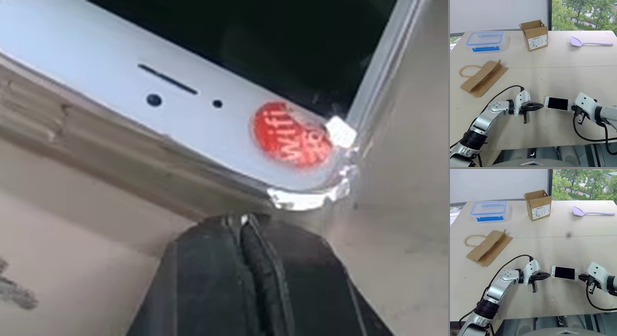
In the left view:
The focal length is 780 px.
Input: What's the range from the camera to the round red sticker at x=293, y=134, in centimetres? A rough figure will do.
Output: 11 centimetres.
